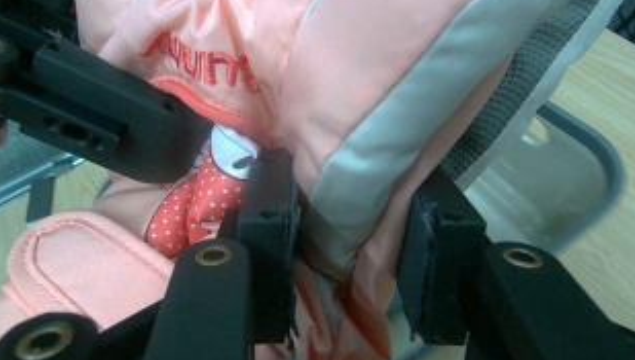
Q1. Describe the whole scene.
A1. A soft, padded fabric item with stitched lettering and a cartoon-style decoration is held up close to the camera, with dark gripper jaws around it. Another dark mechanical part reaches in from the left. Behind it are a wood-look surface and a pale plastic container.

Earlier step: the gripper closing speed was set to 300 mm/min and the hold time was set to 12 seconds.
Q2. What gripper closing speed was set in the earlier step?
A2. The gripper closing speed was set to 300 mm/min.

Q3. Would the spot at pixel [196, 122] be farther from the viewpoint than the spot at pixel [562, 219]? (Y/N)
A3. N

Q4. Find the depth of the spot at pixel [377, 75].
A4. 72 mm

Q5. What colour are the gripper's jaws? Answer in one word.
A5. Black

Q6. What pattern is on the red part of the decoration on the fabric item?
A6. White polka dots

